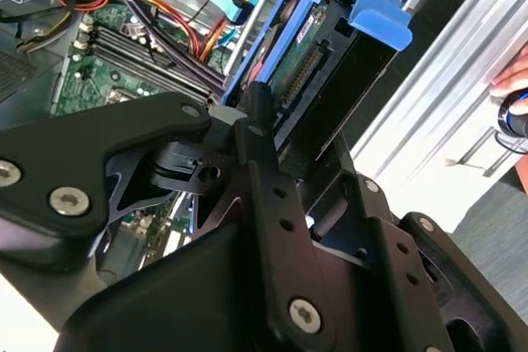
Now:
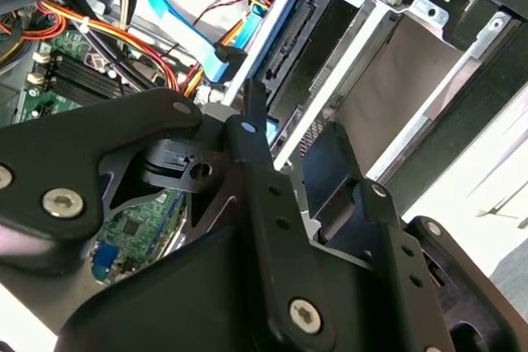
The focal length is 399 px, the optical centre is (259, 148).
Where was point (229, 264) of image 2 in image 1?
on the gripper
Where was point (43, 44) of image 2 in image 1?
[86, 16]
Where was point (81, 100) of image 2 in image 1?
[116, 62]
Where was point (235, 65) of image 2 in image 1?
[246, 11]
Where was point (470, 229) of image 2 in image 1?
[442, 178]
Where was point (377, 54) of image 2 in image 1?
hidden
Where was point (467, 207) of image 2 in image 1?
[439, 158]
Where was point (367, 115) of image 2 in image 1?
hidden
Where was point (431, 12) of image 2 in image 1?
out of view
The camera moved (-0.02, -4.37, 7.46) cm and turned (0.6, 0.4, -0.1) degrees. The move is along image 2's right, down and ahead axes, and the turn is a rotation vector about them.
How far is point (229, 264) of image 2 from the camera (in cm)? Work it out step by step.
In image 1: it moves with the camera, so can't triangulate
Depth: about 7.6 cm
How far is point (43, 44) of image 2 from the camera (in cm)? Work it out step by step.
In image 1: (86, 16)
Lens distortion: small
With the camera's turn undone = (86, 16) rotated by (-0.6, -0.4, 0.1) degrees = (84, 20)
Parallax in x = 84 - 43 = 41 px
Pixels from centre = 84 - 259 = -175 px
Depth = (focal length * move right - pixels from centre * move ahead) / parallax = (399 * (-0.02) - (-175) * 7.46) / 41 = (-7.98 - (-1305.5)) / 41 = 1297.52 / 41 = 31.6 cm
